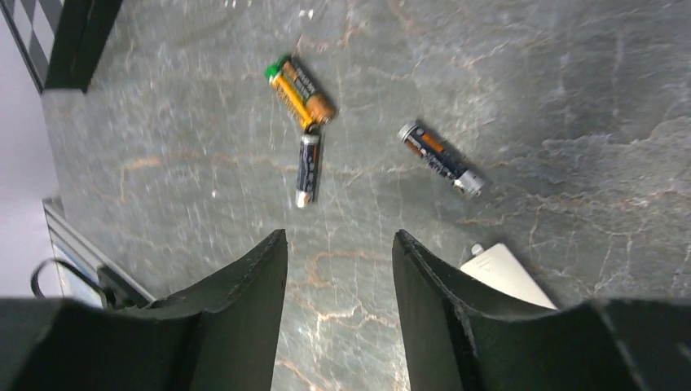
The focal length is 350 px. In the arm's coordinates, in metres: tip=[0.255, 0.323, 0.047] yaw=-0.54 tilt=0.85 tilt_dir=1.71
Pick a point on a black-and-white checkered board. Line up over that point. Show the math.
Black-and-white checkered board: at (41, 18)
Where the gripper would land: (385, 213)
Gap right in the picture ≈ -0.304 m
Gap up in the picture ≈ 0.121 m
Picture right, in the arm's axes = (cos(yaw), sin(yaw)) = (cos(-0.54), sin(-0.54)) = (0.858, -0.514)
Picture up, in the arm's axes = (-sin(yaw), cos(yaw)) = (0.514, 0.858)
Move = gap right × picture right + gap up × picture up = -0.304 × (0.858, -0.514) + 0.121 × (0.514, 0.858) = (-0.199, 0.260) m
Target = tip + move = (0.255, 0.323) + (-0.199, 0.260) = (0.056, 0.583) m
Length of the move = √((-0.199)² + 0.260²) = 0.327 m
Lined up before moving (within 0.02 m)? 0.327 ≥ 0.02, so no
